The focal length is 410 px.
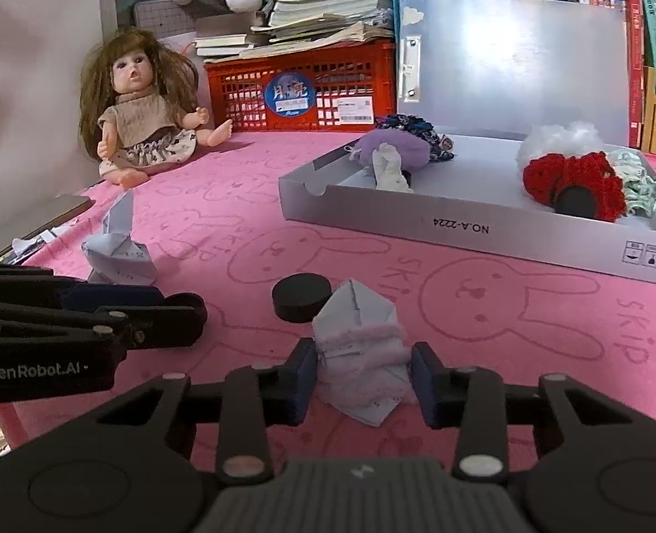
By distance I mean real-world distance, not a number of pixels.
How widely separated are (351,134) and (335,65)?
4.56 inches

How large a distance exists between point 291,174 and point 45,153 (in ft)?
1.433

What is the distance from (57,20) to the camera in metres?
0.427

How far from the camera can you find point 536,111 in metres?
0.451

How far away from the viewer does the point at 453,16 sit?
1.520 feet

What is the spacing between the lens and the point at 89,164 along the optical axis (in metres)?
0.547

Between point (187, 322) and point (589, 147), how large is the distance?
0.345 metres

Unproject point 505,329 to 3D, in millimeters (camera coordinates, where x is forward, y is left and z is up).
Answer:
(189, -89, -33)

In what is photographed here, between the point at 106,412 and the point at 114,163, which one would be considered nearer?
the point at 106,412

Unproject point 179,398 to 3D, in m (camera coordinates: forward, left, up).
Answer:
(0.079, 0.032, -0.028)

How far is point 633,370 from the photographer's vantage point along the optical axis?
0.147 metres

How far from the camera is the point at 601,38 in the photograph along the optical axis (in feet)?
1.253

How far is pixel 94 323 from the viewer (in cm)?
13.2

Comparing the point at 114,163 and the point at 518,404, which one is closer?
the point at 518,404

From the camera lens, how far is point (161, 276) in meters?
0.278

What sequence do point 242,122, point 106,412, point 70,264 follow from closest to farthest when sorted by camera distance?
1. point 106,412
2. point 70,264
3. point 242,122

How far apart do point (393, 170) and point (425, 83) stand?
0.259m

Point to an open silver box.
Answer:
(477, 232)
